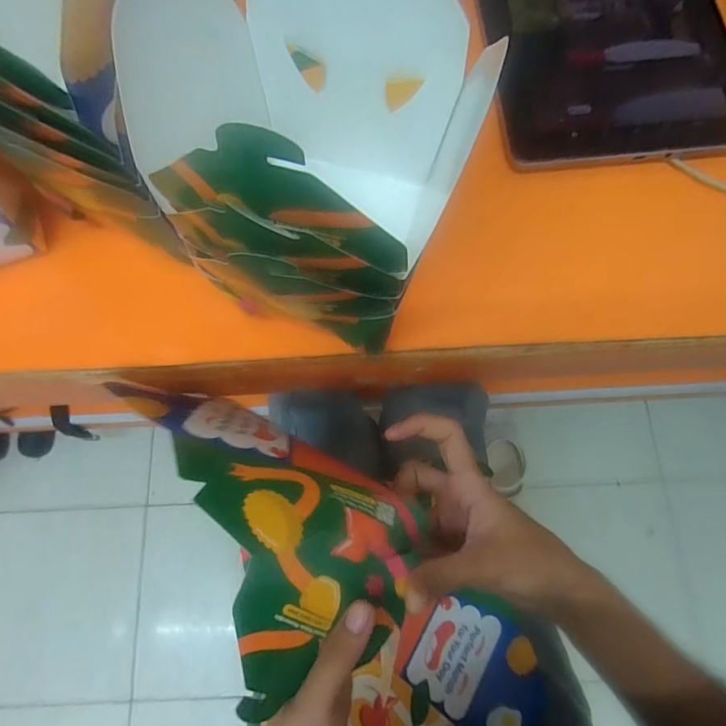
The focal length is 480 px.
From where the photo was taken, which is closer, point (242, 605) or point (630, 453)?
point (242, 605)

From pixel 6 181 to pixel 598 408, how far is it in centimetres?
110.3

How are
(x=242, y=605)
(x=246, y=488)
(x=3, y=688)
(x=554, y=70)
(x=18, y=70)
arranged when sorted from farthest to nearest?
1. (x=3, y=688)
2. (x=554, y=70)
3. (x=246, y=488)
4. (x=242, y=605)
5. (x=18, y=70)

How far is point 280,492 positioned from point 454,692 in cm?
29.7

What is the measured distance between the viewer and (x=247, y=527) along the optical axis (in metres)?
0.213

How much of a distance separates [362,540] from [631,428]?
3.304 feet

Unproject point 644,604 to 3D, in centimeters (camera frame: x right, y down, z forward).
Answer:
(61.2, 53.2, 100.5)

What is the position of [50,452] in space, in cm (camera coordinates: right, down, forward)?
(-73.4, 21.6, 109.4)

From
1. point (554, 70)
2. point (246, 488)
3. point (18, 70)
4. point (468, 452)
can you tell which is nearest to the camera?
point (18, 70)

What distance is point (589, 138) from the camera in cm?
32.4

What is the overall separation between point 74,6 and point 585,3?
13.85 inches

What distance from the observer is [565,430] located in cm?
109.8

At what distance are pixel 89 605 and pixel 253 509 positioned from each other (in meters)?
1.061

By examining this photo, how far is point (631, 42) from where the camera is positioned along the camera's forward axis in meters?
0.343

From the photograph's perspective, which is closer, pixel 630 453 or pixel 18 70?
pixel 18 70

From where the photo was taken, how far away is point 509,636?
0.417m

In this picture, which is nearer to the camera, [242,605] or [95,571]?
[242,605]

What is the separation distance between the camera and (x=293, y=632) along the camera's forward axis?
0.706 ft

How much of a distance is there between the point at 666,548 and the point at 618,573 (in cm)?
11.3

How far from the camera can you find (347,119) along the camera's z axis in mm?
249

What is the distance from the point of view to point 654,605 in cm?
99.2

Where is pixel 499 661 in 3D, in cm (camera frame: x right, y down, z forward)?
(12.2, 26.9, 40.7)

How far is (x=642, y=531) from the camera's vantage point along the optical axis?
102.3 centimetres
